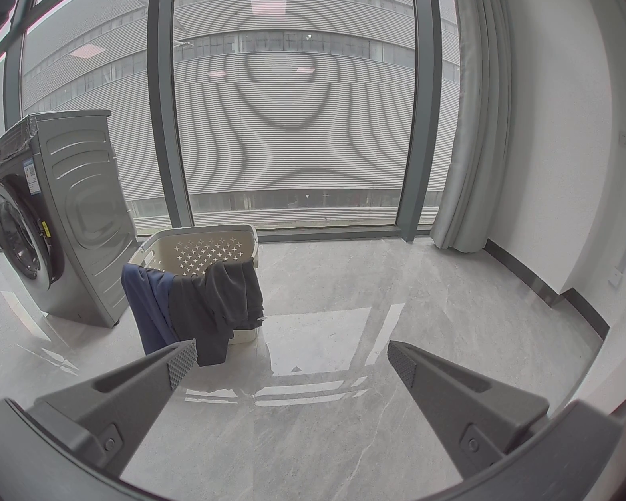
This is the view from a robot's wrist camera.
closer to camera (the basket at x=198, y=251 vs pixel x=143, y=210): basket at x=198, y=251
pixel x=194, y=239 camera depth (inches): 26.7
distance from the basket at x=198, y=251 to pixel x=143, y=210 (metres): 0.836
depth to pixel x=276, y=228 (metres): 1.364
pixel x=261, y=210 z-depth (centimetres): 128.3
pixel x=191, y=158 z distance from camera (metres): 1.022
